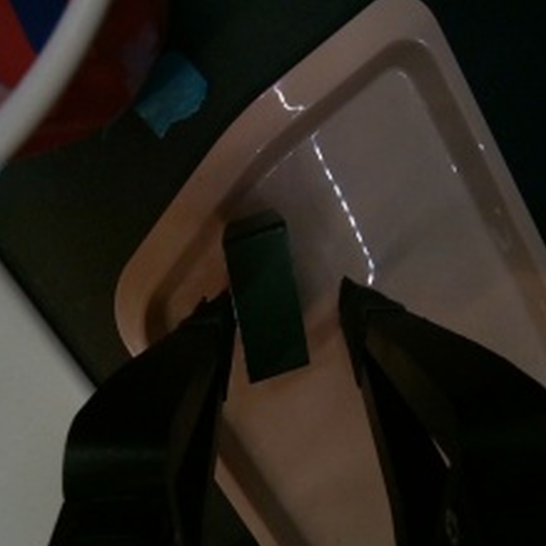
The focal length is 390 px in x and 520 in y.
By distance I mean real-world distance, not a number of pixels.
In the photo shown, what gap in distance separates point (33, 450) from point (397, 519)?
0.464 ft

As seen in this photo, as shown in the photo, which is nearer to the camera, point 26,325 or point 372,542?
point 26,325

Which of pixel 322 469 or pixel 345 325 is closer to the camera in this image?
pixel 345 325

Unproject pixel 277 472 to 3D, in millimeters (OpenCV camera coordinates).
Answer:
(2, 65, 170)

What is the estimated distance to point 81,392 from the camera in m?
0.157

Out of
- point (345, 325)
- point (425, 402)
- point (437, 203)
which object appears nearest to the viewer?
point (425, 402)

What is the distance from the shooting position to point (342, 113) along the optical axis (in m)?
0.153

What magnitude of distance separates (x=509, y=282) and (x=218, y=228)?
12.7cm

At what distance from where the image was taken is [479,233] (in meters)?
0.165

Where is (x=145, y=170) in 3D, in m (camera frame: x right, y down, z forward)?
(-0.049, -0.029, 0.148)

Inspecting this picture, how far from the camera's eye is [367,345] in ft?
0.385

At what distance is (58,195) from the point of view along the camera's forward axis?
0.479ft

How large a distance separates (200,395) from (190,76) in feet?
0.307

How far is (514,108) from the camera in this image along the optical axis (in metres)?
0.159

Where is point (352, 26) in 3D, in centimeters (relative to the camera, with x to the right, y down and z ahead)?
(2.9, -6.7, 13.9)

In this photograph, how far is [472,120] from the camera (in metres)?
0.150

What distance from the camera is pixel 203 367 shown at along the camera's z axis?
96mm

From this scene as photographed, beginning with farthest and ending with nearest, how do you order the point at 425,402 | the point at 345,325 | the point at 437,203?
1. the point at 437,203
2. the point at 345,325
3. the point at 425,402

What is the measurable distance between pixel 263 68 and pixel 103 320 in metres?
0.097

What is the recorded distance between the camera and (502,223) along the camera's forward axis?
0.160 metres

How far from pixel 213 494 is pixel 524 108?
0.180 meters

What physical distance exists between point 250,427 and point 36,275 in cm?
9.7

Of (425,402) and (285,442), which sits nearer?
(425,402)
